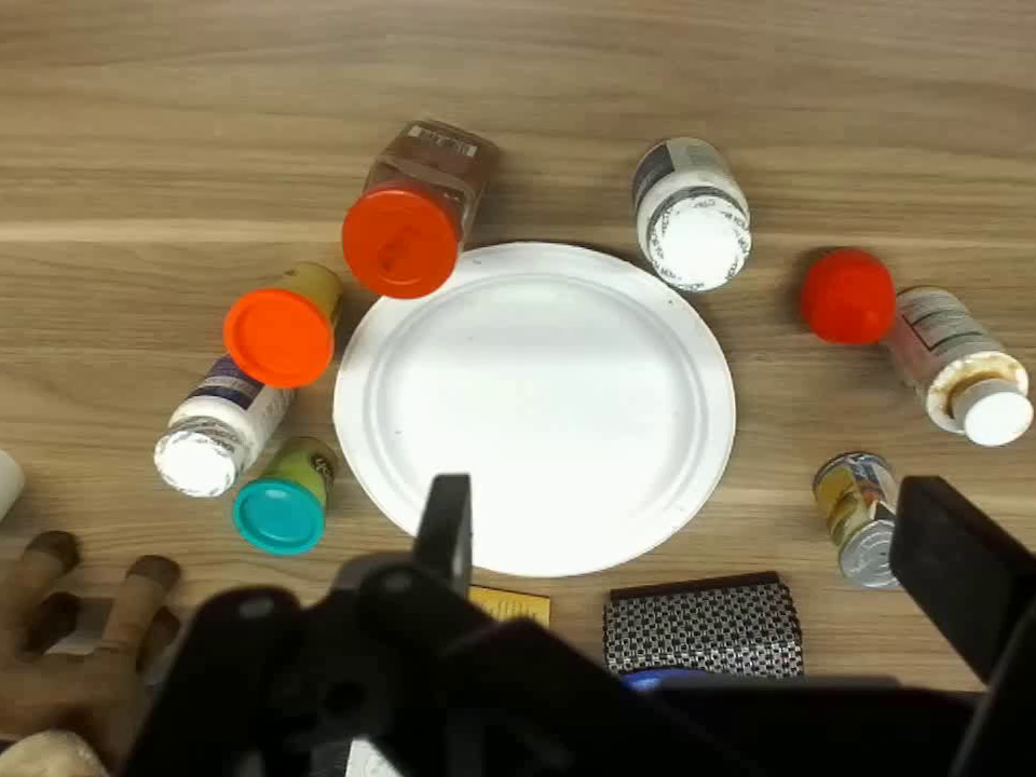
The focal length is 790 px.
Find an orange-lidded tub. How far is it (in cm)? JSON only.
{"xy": [282, 329], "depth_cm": 37.8}
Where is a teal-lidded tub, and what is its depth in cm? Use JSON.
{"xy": [285, 502], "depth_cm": 43.3}
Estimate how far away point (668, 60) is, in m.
0.35
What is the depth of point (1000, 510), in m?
0.47
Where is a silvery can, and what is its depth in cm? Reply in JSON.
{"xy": [856, 512], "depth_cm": 41.6}
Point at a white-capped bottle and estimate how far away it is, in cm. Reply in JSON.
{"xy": [958, 362], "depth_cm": 33.9}
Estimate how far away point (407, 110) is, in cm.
37.3
